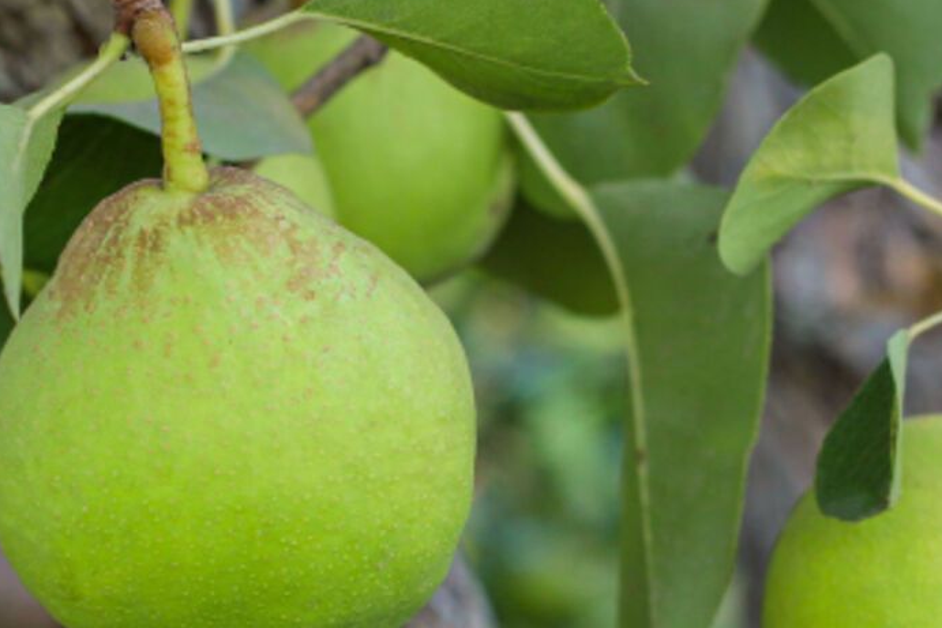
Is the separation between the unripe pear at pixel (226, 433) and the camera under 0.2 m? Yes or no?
No.
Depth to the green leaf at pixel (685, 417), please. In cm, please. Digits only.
45.8
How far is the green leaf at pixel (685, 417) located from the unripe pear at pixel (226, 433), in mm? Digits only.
133
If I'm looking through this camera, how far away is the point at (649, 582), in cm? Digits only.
45.6
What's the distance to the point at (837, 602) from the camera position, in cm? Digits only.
42.1
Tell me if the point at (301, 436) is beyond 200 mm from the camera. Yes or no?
Yes.
